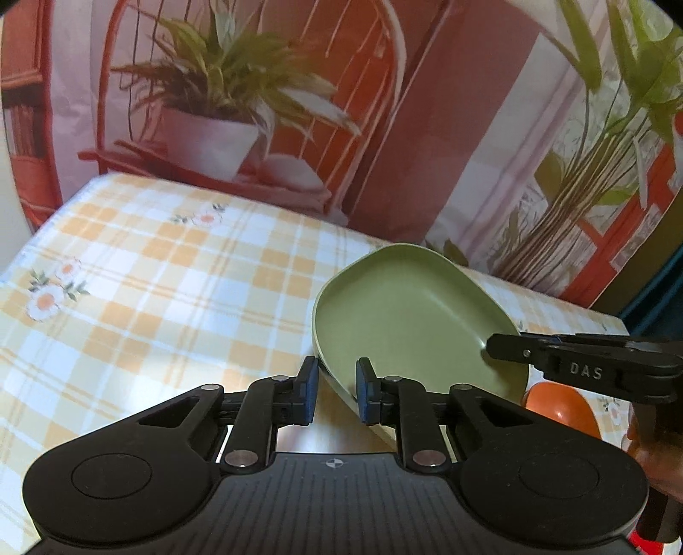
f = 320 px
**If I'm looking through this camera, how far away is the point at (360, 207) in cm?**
42.6

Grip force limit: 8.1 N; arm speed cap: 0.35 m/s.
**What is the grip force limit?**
The grip force limit is 8.1 N.

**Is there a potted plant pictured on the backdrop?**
Yes, a leafy plant in a pale pot is pictured there.

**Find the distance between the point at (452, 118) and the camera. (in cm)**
31.1

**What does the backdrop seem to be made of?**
It seems to be made of printed fabric.

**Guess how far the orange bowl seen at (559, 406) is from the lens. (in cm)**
22.0

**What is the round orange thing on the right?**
An orange bowl, partly hidden

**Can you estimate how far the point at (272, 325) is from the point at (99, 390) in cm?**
13.6

